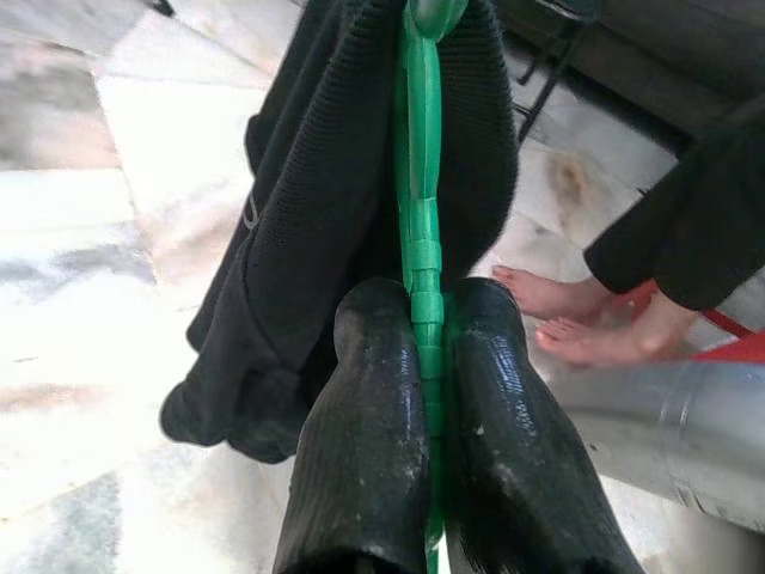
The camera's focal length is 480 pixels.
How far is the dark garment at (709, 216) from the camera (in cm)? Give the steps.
Physical size: about 17.8 cm
Edge pixels: (667, 173), (759, 269)
Size in the image = sqrt((759 - 667)^2 + (269 - 173)^2) = 133 px
Depth = focal length * physical size / size in the image = 480 * 17.8 / 133 = 64.2 cm
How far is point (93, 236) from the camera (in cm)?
78.4
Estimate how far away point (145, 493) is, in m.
0.657
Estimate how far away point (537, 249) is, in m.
1.054
